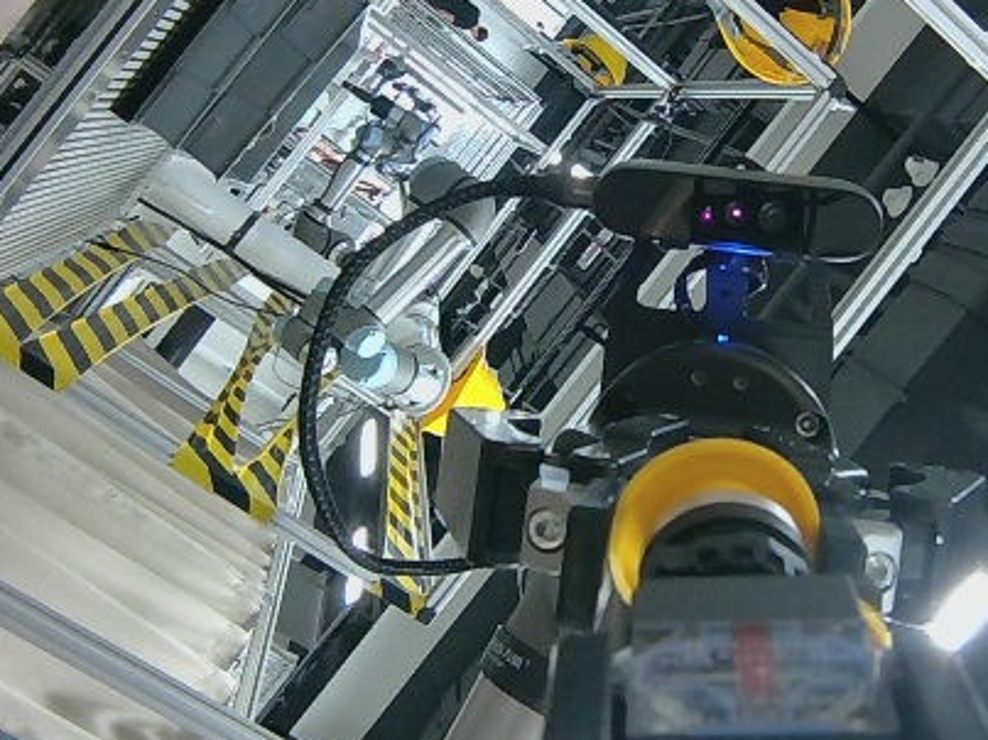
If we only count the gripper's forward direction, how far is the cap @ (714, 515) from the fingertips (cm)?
The forward distance from the fingertips along the gripper's pointing direction to the cap @ (714, 515) is 3.8 centimetres.
